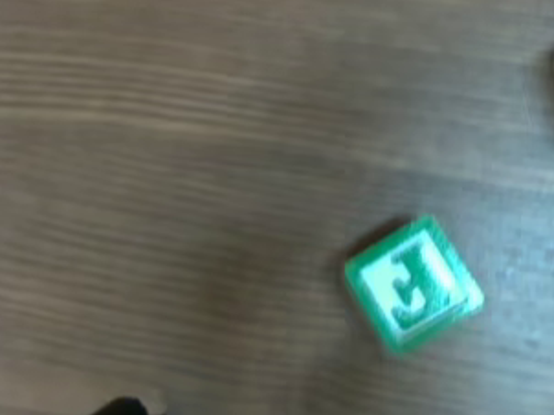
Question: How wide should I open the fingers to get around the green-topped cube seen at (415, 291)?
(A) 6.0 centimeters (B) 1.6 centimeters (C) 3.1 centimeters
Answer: (C) 3.1 centimeters

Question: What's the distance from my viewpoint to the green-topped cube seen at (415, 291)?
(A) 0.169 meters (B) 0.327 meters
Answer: (A) 0.169 meters

